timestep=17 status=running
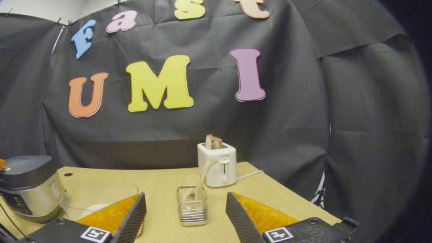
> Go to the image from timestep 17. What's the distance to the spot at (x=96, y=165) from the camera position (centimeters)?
76.5
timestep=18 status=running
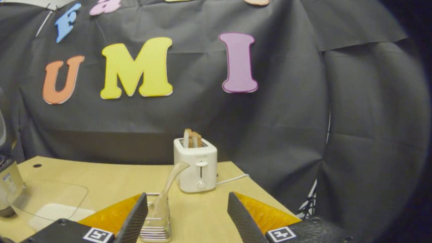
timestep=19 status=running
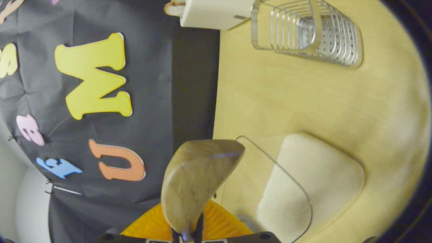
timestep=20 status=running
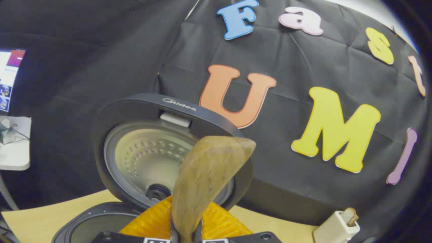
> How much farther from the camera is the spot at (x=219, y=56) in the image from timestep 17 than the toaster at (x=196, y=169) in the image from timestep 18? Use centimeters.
34.8
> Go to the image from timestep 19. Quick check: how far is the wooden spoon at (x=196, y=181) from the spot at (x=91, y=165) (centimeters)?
83.1
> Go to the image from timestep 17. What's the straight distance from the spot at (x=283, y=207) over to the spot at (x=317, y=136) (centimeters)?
57.2
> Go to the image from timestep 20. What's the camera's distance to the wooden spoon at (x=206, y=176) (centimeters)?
8.1
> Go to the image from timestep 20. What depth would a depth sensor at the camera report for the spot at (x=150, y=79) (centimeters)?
87.5
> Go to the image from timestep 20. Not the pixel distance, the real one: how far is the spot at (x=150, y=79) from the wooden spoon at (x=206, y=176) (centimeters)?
92.1
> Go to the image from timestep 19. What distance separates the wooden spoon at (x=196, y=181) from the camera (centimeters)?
8.1
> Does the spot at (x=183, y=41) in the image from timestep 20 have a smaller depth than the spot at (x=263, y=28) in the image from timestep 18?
no
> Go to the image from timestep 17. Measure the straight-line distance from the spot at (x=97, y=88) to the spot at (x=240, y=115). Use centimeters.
81.1
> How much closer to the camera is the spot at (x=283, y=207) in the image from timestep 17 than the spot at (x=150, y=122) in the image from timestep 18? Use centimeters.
26.2
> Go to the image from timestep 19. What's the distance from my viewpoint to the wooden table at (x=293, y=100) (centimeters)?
29.0
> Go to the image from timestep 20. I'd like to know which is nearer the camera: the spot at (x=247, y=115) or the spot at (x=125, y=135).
spot at (x=125, y=135)
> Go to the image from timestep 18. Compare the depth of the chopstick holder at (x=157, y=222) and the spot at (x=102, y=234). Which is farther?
chopstick holder at (x=157, y=222)
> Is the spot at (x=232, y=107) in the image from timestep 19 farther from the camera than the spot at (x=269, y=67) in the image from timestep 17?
no
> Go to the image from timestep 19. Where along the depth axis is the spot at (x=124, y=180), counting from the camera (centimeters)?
73.3
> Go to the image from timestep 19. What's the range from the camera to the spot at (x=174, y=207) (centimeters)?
7.9
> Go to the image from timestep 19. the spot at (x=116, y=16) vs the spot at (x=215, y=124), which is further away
spot at (x=215, y=124)
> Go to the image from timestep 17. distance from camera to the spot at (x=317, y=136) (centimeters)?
81.0
